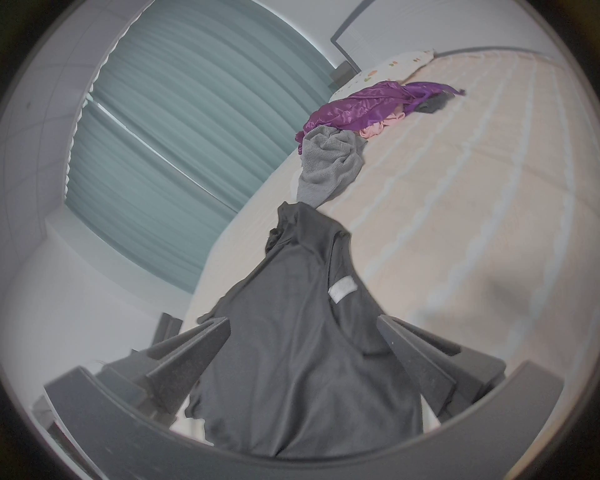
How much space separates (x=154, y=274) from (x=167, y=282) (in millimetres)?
241

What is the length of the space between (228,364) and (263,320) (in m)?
0.14

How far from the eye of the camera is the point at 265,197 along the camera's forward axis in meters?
0.82

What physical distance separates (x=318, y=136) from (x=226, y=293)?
48.1cm

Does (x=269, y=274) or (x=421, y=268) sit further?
(x=269, y=274)

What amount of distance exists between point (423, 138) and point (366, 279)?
0.28 m

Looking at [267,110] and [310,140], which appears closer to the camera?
[310,140]

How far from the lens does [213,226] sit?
5.462 ft

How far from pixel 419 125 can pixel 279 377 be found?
500mm

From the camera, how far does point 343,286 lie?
0.19 meters

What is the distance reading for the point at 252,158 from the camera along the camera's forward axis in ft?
4.49

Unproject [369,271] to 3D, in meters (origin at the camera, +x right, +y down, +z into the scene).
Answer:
(0.083, 0.037, 0.181)

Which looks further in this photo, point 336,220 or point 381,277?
point 336,220

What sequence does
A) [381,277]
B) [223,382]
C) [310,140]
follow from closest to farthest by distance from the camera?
[381,277]
[223,382]
[310,140]

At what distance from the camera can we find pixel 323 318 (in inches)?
7.17

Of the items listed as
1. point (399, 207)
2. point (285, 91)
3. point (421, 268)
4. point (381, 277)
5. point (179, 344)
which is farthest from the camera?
point (285, 91)

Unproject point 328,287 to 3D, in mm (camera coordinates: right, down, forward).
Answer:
(38, 61, 201)

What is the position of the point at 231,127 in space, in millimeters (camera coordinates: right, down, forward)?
(-595, -987, 1176)

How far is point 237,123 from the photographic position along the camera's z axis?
3.839 ft

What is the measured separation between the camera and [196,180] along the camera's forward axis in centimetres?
136.1

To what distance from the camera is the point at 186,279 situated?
2.03m

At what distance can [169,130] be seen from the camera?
104.4cm

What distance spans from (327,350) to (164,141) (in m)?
1.90
